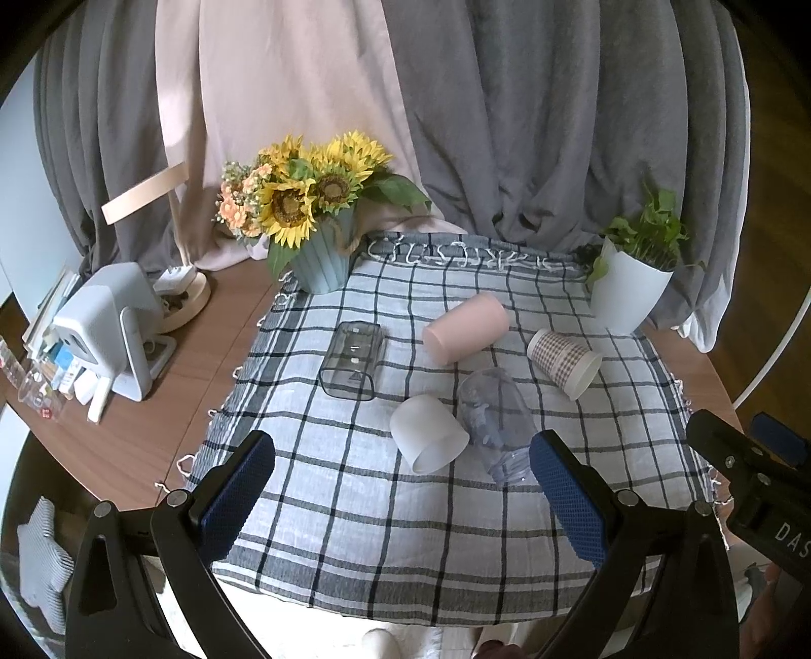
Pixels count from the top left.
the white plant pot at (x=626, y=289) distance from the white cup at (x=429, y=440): 16 inches.
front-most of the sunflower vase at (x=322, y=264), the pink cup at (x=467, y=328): The pink cup.
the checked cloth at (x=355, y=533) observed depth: 11 inches.
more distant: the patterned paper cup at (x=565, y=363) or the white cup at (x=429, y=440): The patterned paper cup.
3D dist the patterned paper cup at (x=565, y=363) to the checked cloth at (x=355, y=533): 13 inches.
